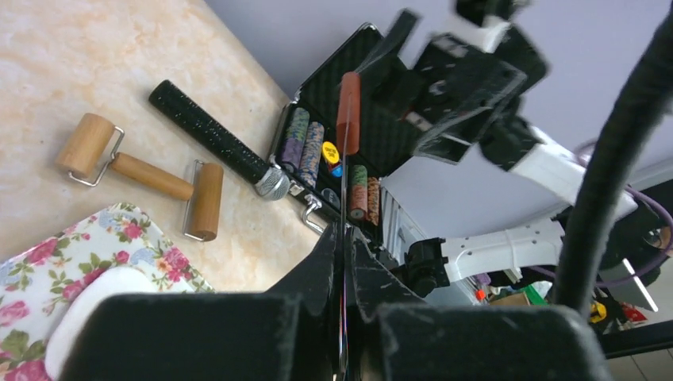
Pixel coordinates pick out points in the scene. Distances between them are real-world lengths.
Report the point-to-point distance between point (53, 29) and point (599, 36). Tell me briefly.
Estimated: 33.7 in.

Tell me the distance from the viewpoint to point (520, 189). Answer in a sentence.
I'd estimate 33.9 in.

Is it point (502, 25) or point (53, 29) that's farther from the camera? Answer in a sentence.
That's point (53, 29).

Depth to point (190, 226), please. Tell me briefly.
Roughly 16.2 in.

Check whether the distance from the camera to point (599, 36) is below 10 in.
no

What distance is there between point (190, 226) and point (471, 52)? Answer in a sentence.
The distance is about 14.4 in.

